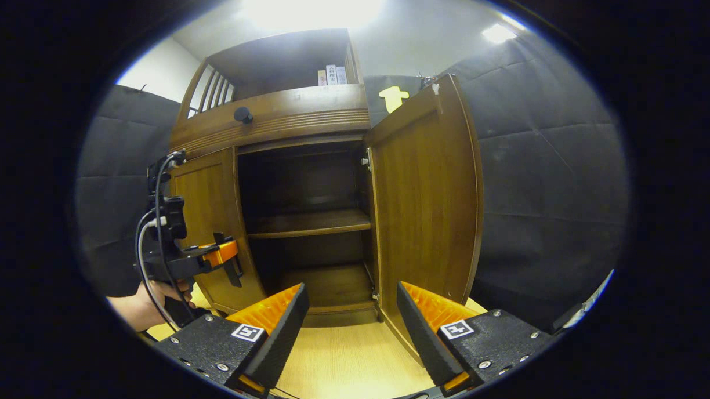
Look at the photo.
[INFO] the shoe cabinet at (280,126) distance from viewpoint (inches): 13
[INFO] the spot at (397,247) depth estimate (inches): 11
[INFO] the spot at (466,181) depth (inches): 5
